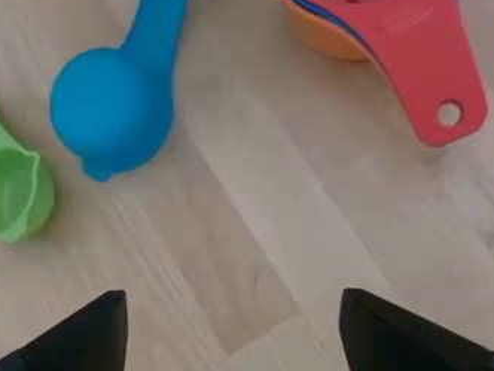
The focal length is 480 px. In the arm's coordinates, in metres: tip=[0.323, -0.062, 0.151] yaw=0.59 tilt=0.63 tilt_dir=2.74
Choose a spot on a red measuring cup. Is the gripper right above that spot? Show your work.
Red measuring cup: at (377, 21)
Spot straight below the gripper: (317, 307)
Offset right in the image ≈ 0.037 m
Offset up in the image ≈ 0.122 m
Image right, in the arm's axes = (cos(yaw), sin(yaw)) = (cos(0.59), sin(0.59)) = (0.831, 0.556)
Image up, in the arm's axes = (-sin(yaw), cos(yaw)) = (-0.556, 0.831)
Move = offset right × image right + offset up × image up = 0.037 × (0.831, 0.556) + 0.122 × (-0.556, 0.831) = (-0.037, 0.122) m
New position = tip + move = (0.323, -0.062) + (-0.037, 0.122) = (0.286, 0.060) m
Distance to move = √((-0.037)² + 0.122²) = 0.127 m
Lined up (within 0.02 m)? 0.127 ≥ 0.02, so no
